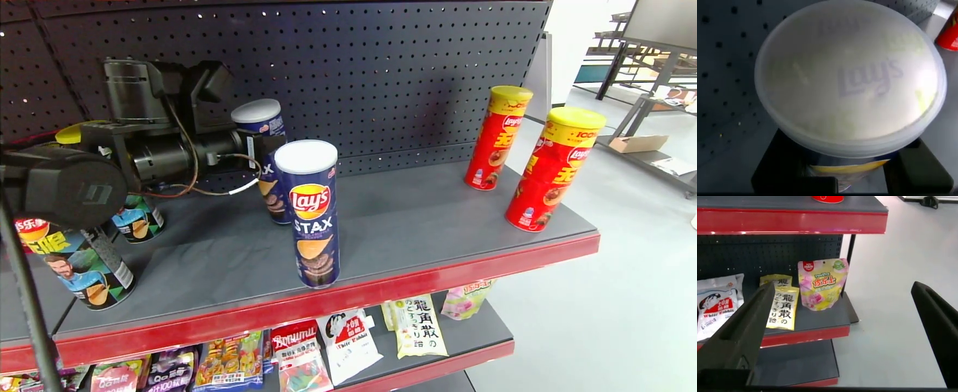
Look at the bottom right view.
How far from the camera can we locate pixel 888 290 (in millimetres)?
1627

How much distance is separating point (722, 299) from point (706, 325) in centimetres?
9.9

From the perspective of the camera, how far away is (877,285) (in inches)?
65.36

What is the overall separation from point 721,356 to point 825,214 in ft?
1.015

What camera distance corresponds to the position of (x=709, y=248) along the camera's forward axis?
2.147ft

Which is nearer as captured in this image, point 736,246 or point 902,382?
point 736,246

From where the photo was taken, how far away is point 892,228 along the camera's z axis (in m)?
2.451

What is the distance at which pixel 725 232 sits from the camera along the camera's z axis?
0.989 feet

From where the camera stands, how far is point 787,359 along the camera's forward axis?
0.961 m

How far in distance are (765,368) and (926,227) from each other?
2788mm

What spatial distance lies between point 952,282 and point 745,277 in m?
1.957

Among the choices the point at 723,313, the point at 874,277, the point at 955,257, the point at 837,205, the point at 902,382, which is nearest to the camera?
the point at 837,205

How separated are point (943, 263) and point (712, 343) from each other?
2.422 meters

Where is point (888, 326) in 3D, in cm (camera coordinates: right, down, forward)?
(46.4, 25.1, 135.1)

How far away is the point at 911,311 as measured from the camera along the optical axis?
148.4 cm

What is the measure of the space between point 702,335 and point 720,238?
0.337m

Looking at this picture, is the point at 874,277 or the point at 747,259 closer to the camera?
the point at 747,259

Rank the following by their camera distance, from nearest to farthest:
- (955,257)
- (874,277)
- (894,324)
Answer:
(894,324), (874,277), (955,257)

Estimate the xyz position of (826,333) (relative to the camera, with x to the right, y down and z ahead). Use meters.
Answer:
(-0.004, 0.148, 0.661)

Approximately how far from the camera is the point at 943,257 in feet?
6.915

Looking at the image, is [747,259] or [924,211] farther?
[924,211]

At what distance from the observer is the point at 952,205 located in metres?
3.327

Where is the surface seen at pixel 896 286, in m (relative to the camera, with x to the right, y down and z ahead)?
(0.651, -0.073, 1.685)
